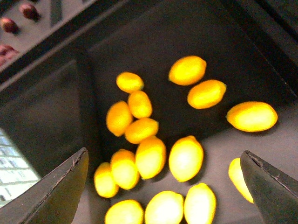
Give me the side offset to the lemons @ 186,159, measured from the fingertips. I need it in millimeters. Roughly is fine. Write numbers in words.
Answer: sixty-two millimetres to the right
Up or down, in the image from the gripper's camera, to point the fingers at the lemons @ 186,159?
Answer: down
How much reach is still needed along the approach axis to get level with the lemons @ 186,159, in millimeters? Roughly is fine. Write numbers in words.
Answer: one hundred ninety-one millimetres
